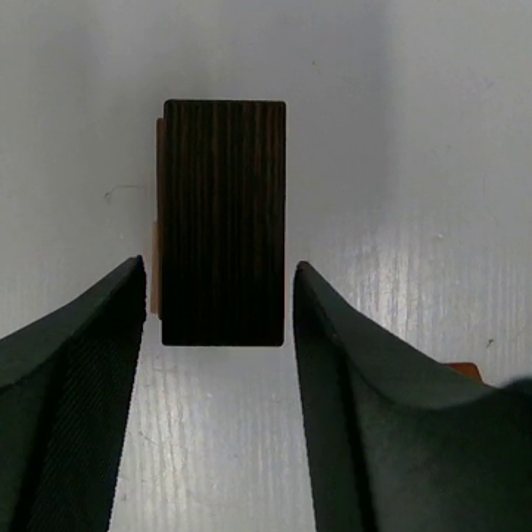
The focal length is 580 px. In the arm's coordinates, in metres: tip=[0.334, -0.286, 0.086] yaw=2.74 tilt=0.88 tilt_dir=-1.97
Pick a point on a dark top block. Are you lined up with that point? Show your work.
Dark top block: at (224, 223)
Spot straight below the gripper: (216, 272)
Error right in the picture: about 0.003 m
Error up in the picture: about 0.013 m
Picture right, in the arm's axes = (cos(yaw), sin(yaw)) = (cos(2.74), sin(2.74)) = (-0.920, 0.391)
Picture up, in the arm's axes = (-sin(yaw), cos(yaw)) = (-0.391, -0.920)
Move = error right * picture right + error up * picture up = 0.003 * (-0.920, 0.391) + 0.013 * (-0.391, -0.920) = (-0.008, -0.011) m
Target = tip + move = (0.334, -0.286) + (-0.008, -0.011) = (0.326, -0.297) m
Distance to move = sqrt((-0.008)^2 + (-0.011)^2) = 0.014 m
Lined up (within 0.02 m)? 0.014 < 0.02, so yes
